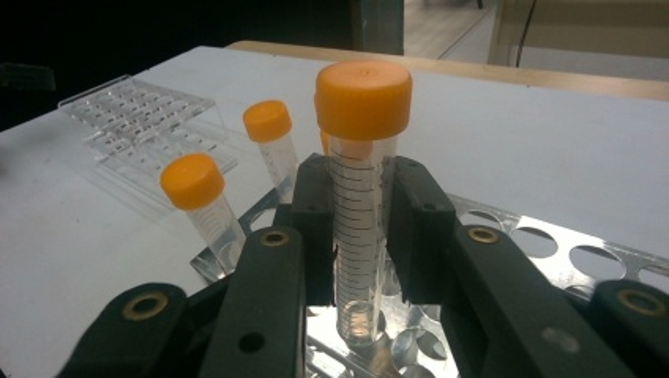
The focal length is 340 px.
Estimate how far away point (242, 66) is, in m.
0.572
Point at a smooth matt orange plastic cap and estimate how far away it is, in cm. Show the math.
Location: (191, 177)
Edge pixels: (165, 195), (216, 169)
Size in the image = √((216 - 165)² + (195 - 169)²) = 57 px
True size ≈ 2.0 cm
Depth = focal length · true size / size in the image = 340 · 2.0 / 57 = 11.9 cm
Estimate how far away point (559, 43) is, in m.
1.326
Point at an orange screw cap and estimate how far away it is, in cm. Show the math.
Location: (269, 122)
Edge pixels: (246, 128), (288, 114)
Size in the image = √((288 - 246)² + (128 - 114)²) = 44 px
True size ≈ 2.0 cm
Depth = focal length · true size / size in the image = 340 · 2.0 / 44 = 15.5 cm
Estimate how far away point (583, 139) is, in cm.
32.3
